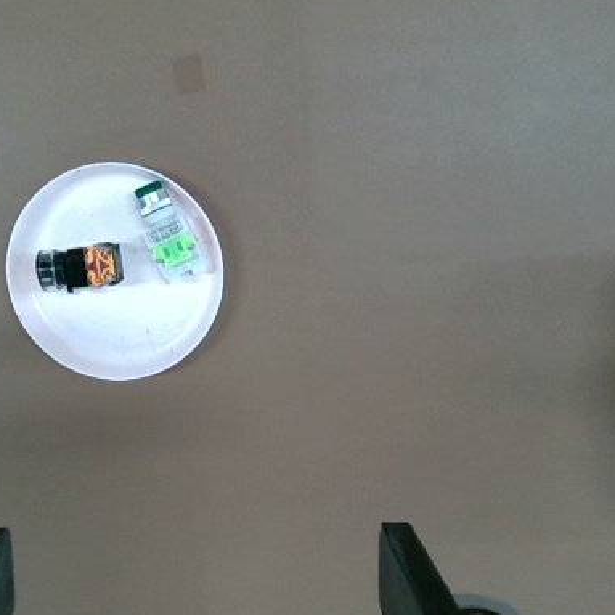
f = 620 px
The gripper must shift which way to line up with the orange switch, left or right? Answer: left
Determine the axial distance between the fingertips and the pink plate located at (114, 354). [mm] Answer: roughly 389 mm
quick check: the pink plate left or right of the tool tip Answer: left
How far is the orange switch from the tool's pointing line, up or down, in the wrist camera image, in mm? Answer: 63 mm up
How far away from the viewer does the orange switch sit, in mm? Answer: roughly 514 mm
